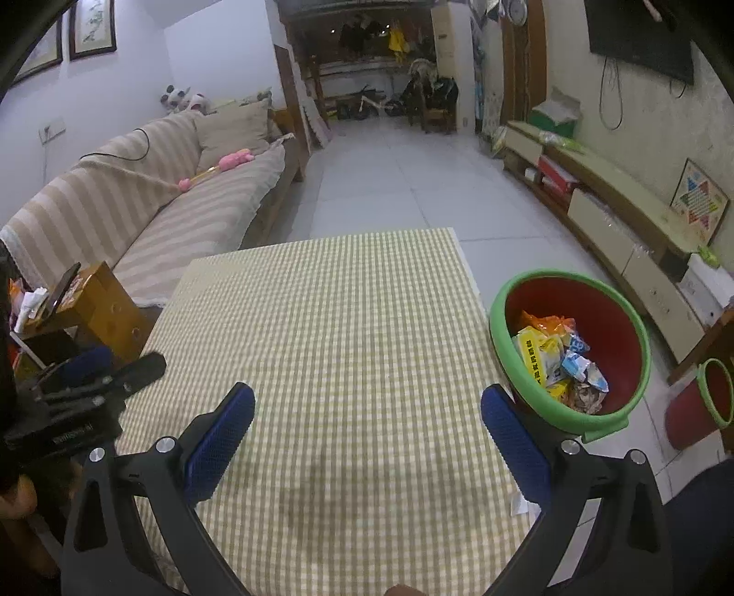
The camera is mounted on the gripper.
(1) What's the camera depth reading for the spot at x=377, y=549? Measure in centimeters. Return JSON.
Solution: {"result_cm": 18.1}
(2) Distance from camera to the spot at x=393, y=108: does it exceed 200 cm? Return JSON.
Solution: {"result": true}
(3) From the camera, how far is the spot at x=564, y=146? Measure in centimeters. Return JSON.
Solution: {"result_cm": 106.5}
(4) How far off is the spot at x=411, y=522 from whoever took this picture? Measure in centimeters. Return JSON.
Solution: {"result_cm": 19.6}
